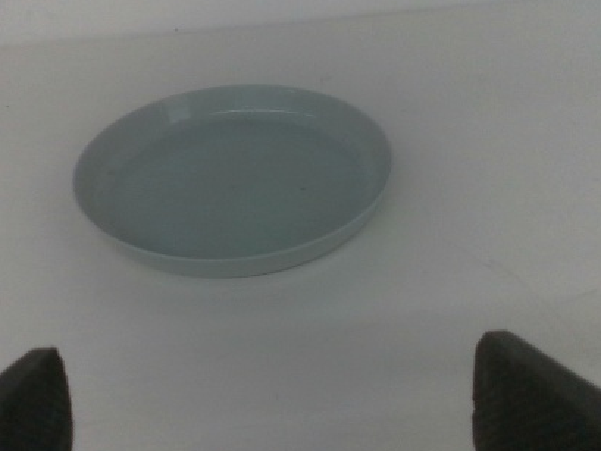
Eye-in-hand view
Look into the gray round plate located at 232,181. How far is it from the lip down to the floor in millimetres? 15
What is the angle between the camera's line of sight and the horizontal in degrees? 37
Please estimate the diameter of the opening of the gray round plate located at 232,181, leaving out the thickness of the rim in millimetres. 183
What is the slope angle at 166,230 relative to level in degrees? 0
